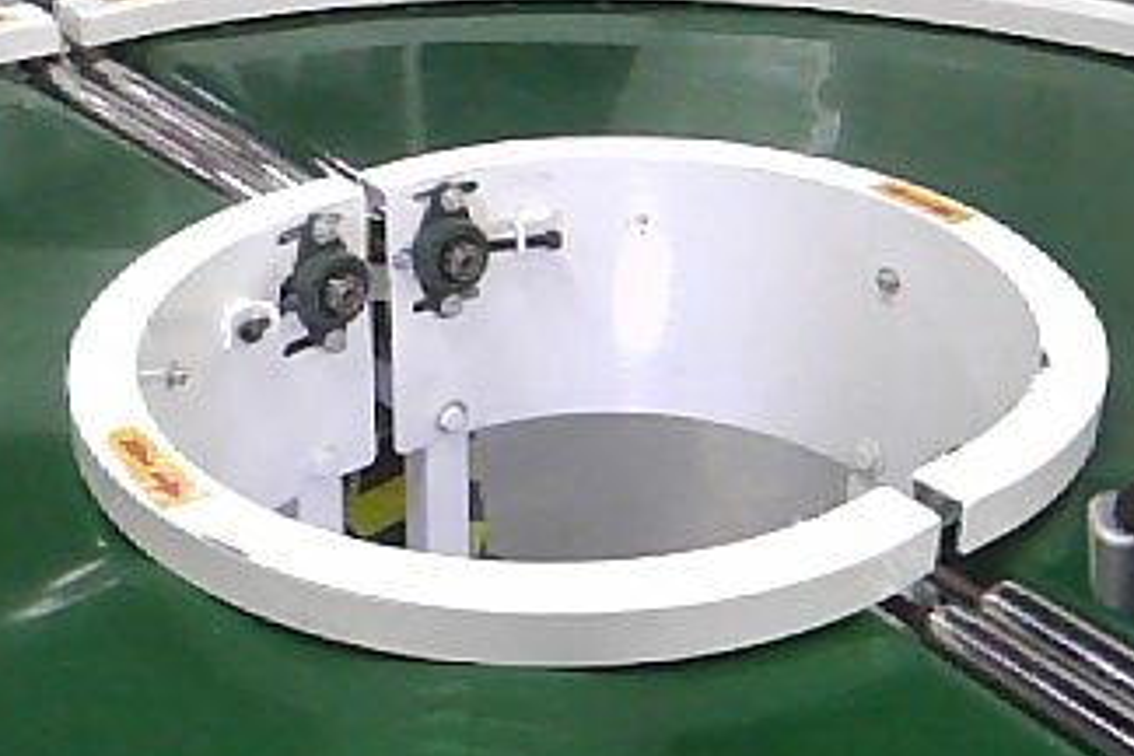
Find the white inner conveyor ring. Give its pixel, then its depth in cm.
(533, 400), 140.2 cm
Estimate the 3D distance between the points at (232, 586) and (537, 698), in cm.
16.7
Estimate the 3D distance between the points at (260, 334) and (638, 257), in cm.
32.1
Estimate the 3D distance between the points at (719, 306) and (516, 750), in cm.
64.2
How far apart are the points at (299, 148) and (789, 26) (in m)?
0.573
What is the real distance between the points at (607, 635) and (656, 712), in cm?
4.2
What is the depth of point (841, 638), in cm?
84.5
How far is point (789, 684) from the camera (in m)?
0.821
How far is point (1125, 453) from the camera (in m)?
1.018
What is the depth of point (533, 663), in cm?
81.1
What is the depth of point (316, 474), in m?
1.298
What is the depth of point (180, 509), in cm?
88.2
